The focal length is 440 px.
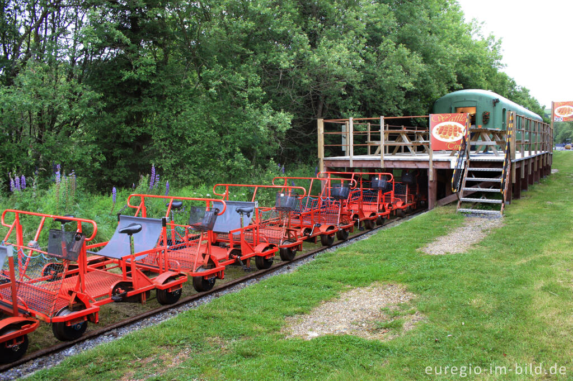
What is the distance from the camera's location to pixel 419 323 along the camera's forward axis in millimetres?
4762

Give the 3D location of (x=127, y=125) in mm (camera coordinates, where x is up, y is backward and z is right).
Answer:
(1907, -13031, -4696)

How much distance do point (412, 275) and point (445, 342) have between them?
2364 millimetres

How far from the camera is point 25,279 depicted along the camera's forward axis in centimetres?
605

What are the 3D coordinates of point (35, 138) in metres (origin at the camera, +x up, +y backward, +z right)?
(1.26, -10.73, -6.10)

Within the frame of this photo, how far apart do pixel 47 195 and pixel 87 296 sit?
17.2 feet

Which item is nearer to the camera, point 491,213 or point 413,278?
point 413,278

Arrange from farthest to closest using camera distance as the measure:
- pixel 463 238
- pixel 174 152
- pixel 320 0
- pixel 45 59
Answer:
pixel 320 0 > pixel 174 152 > pixel 45 59 > pixel 463 238

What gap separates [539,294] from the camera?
210 inches

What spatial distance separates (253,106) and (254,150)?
1.84 meters

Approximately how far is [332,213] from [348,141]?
5.05 meters

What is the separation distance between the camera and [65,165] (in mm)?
11234

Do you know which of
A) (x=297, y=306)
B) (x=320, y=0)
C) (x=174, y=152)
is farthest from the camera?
(x=320, y=0)

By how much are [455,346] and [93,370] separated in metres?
3.38

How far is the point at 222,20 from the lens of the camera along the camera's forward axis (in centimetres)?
1336

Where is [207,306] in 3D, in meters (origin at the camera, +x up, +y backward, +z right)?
(-1.49, -5.68, -1.01)

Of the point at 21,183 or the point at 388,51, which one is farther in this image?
the point at 388,51

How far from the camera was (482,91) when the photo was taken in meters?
19.6

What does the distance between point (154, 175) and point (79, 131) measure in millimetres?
2398

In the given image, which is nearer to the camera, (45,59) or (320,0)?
(45,59)

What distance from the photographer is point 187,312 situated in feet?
18.0

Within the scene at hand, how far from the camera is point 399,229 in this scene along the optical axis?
1018cm

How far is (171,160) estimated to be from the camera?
41.5 ft
